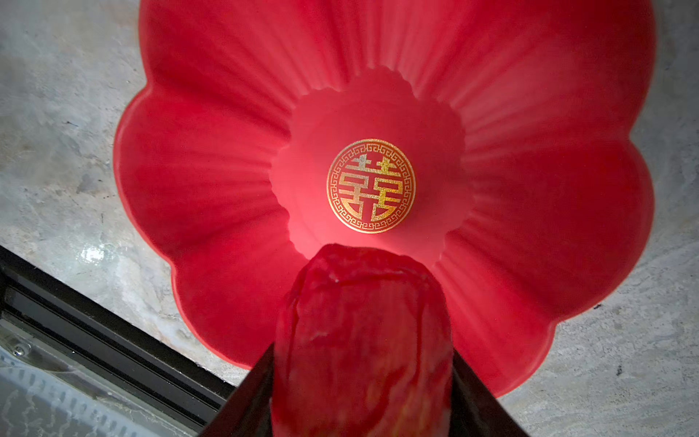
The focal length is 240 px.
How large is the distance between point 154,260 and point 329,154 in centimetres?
17.1

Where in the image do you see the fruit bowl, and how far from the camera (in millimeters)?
[211,181], 151 millimeters

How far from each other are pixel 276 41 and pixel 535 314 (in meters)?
0.204

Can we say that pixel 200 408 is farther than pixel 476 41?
Yes

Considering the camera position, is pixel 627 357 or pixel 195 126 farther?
pixel 627 357

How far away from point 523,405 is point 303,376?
24.1cm

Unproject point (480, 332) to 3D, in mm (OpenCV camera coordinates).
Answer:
(78, 67, 153)

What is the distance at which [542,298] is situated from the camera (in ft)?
0.446

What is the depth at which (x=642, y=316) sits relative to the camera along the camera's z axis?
179mm

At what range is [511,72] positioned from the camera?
12.8 centimetres

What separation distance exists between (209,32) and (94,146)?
0.138m

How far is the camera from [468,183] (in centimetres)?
16.1

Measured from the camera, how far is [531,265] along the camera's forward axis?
0.141 m

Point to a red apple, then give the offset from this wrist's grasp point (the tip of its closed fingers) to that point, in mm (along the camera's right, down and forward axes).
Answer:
[363,333], offset (1, -22, -31)

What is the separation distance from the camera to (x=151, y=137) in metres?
0.128

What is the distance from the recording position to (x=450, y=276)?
6.74 inches

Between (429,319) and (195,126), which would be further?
(195,126)

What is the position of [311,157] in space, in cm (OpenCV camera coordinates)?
(-3.0, -3.7, 16.8)

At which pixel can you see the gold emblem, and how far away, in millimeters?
(371, 185), 170 millimeters

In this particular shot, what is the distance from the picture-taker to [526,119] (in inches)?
5.25
